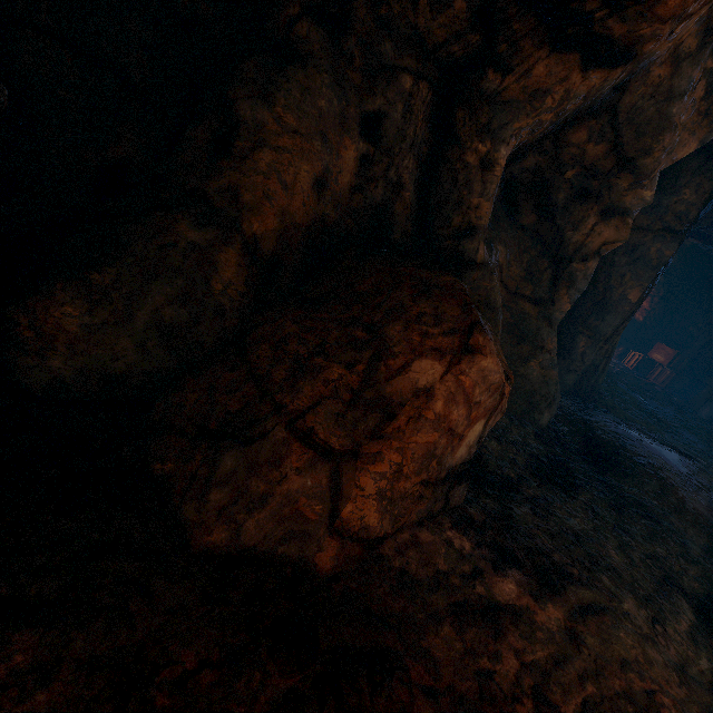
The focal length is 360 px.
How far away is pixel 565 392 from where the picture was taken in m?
6.73

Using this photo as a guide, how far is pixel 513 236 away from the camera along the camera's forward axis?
438cm

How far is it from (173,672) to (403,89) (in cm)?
374

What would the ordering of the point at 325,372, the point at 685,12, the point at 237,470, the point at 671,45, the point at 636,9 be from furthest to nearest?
the point at 671,45
the point at 685,12
the point at 636,9
the point at 325,372
the point at 237,470

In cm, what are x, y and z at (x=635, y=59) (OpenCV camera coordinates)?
(215, -229, 274)

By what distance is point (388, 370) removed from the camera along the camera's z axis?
6.72 ft

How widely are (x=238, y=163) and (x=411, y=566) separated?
2.65 m

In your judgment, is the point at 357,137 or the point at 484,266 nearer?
the point at 357,137

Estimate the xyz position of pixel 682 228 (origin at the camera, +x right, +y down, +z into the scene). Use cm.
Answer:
(507, -198, 554)

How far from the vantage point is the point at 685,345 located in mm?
13406

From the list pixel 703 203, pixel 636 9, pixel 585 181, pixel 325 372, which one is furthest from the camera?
pixel 703 203

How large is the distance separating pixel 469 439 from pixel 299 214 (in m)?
1.95

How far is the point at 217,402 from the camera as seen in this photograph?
2.02 meters

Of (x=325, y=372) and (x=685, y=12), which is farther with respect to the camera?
(x=685, y=12)

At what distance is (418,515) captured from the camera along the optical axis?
220cm

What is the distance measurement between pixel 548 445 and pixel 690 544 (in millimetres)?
1426

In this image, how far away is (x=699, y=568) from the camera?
3.05m

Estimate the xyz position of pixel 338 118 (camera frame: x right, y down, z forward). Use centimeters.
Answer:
(-14, -184, 276)

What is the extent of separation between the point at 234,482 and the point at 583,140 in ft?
14.2

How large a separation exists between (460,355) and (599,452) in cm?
380

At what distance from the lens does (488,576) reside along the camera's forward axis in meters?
2.04

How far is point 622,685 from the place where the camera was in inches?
70.4

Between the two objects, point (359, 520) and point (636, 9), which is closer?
point (359, 520)
